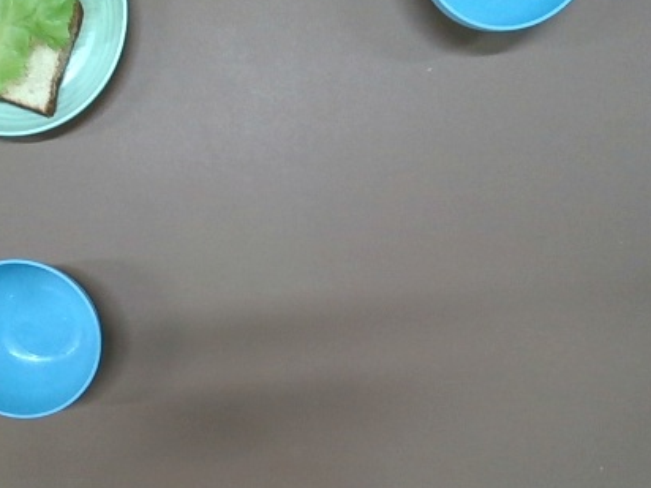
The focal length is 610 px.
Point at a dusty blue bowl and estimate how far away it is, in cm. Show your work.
Location: (19, 340)
Endpoints: (20, 259), (20, 417)
Span in pixels = 417 − 259 = 158 px
Actual span ≈ 13.4 cm
Depth = focal length × actual span / span in pixels = 610 × 13.4 / 158 = 51.7 cm
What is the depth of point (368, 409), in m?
0.56
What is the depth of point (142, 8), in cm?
51.1
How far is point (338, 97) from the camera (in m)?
0.52
